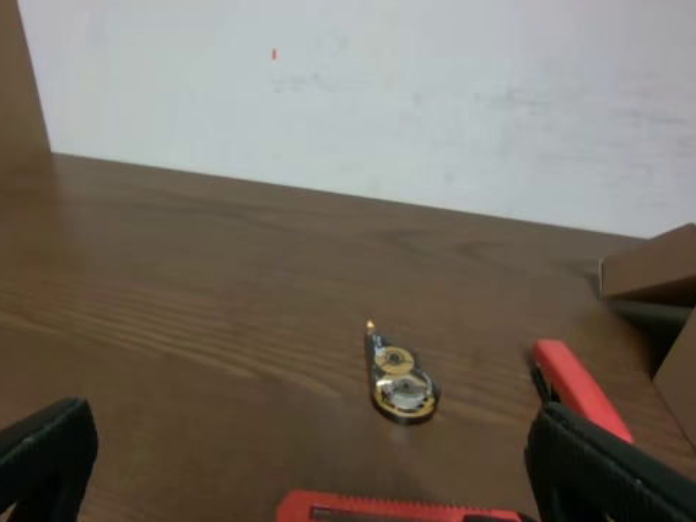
<question>i need the depth for the point at [228, 34]
Give it in centimetres.</question>
<answer>55.5 cm.</answer>
<question>Compare the depth of the point at [248, 467] and the point at [84, 41]; which is closer to the camera?</question>
<answer>The point at [248, 467].</answer>
<question>Give me the depth of the point at [192, 324]. Give it in centimetres.</question>
<answer>37.7 cm.</answer>
<question>Of the two, the point at [219, 242] and the point at [435, 341], which is closest to the camera?</question>
<answer>The point at [435, 341].</answer>
<question>Based on this photo, what's the distance between the point at [219, 242] and the point at [435, 341]? Give it in centimetres.</question>
<answer>24.7 cm.</answer>
<question>Tell me the distance from the viewpoint to the point at [654, 23]. Give it in centimetres.</question>
<answer>48.6 cm.</answer>
<question>Can you measure the point at [192, 324] to the point at [654, 23]? Give it in centimetres.</question>
<answer>52.7 cm.</answer>
